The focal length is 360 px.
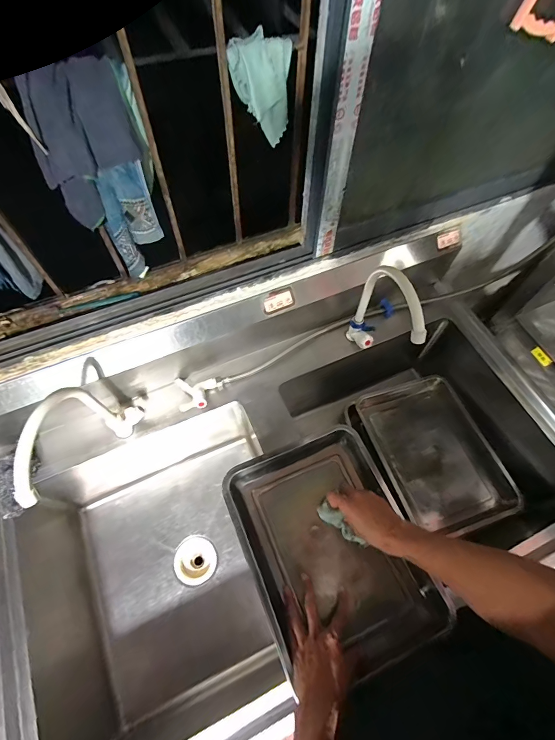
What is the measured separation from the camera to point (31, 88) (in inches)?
17.51

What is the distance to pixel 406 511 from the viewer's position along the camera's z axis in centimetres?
84.5

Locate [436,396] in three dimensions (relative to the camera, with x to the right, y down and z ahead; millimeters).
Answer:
(447, 74, 1005)

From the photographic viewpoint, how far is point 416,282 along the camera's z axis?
1005mm

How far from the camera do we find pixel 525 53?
26.20 inches

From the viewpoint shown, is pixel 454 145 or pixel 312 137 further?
pixel 454 145

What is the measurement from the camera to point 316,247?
0.760 m

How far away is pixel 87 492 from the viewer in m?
0.946

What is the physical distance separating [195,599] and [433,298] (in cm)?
103.3

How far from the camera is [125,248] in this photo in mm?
659

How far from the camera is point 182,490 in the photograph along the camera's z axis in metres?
1.017

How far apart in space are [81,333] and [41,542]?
45.6 centimetres

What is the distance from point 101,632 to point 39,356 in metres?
0.647

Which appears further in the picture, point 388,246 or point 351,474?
point 388,246

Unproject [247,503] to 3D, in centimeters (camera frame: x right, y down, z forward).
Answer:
(-5.9, 26.2, 70.2)

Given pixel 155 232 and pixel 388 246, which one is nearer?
pixel 155 232

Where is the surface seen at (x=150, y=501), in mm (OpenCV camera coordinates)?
(-355, 368, 1003)

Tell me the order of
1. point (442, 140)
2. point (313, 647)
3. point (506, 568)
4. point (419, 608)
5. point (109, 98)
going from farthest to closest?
point (442, 140), point (419, 608), point (313, 647), point (109, 98), point (506, 568)

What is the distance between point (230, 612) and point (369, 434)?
592 mm

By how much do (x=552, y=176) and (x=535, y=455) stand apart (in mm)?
718

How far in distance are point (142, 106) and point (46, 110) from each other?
12.7 centimetres

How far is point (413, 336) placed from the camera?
622 mm

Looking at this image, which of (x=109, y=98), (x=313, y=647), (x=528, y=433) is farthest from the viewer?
(x=528, y=433)
